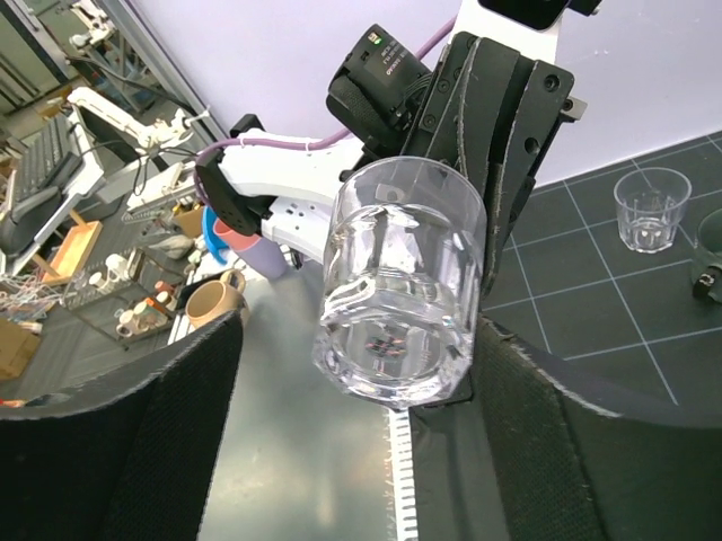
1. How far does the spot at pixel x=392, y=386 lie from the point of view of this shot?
14.2 centimetres.
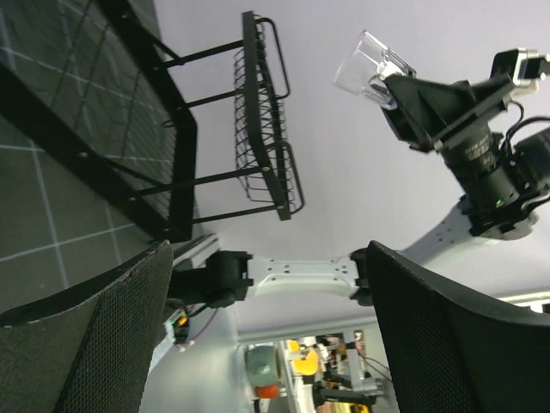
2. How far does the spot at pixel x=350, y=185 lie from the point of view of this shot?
83.6 centimetres.
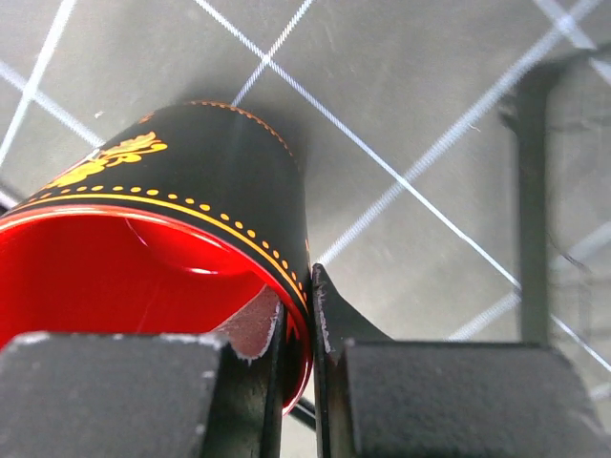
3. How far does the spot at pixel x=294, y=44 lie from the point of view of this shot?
19.9 centimetres.
